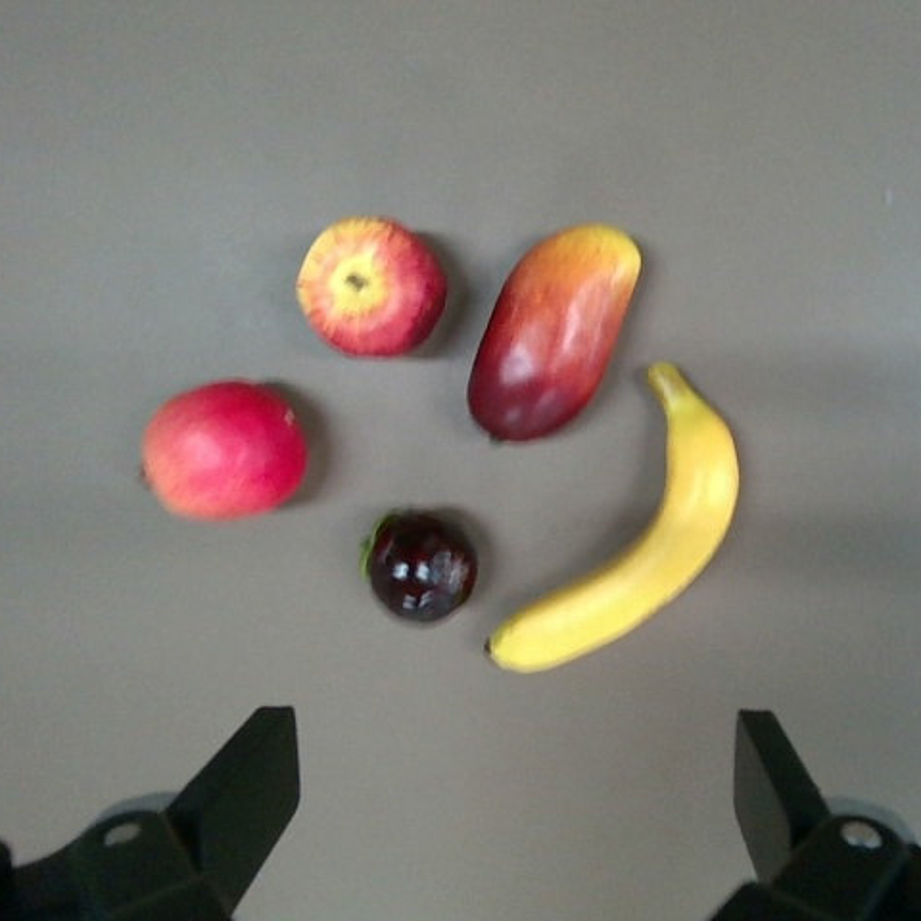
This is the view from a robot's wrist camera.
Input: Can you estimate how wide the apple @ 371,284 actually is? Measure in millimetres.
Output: Best guess: 69 millimetres.
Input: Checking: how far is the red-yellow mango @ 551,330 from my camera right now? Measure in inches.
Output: Roughly 14 inches.
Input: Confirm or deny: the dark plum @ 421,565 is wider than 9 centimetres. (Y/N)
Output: N
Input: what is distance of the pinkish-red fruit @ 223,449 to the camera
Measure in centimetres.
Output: Roughly 37 centimetres.
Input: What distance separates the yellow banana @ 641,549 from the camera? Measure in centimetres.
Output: It's roughly 40 centimetres from the lens.
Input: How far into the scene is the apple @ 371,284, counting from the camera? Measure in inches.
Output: I'd estimate 14 inches.
